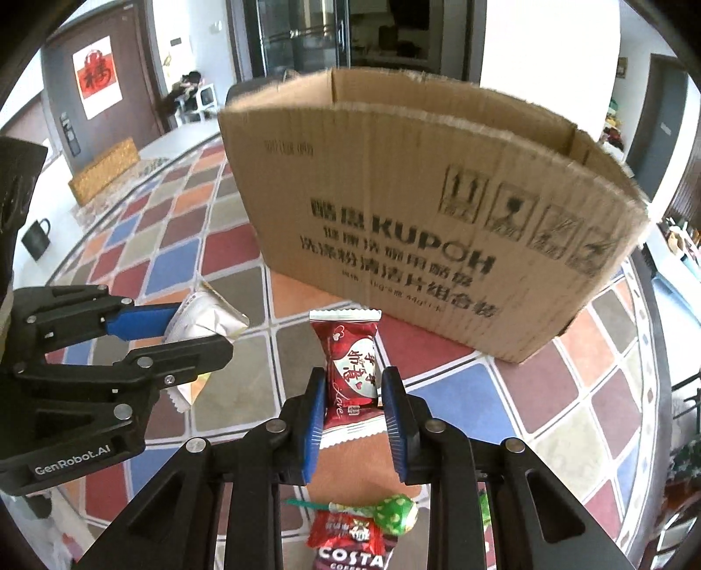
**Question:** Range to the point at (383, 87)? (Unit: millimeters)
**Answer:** 182 mm.

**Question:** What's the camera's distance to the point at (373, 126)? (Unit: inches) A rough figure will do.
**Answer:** 4 in.

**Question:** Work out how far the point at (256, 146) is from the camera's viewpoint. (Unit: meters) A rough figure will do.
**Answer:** 0.12 m.

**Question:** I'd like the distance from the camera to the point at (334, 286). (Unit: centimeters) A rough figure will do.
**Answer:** 21 cm.

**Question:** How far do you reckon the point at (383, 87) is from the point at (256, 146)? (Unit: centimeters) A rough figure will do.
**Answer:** 14 cm.

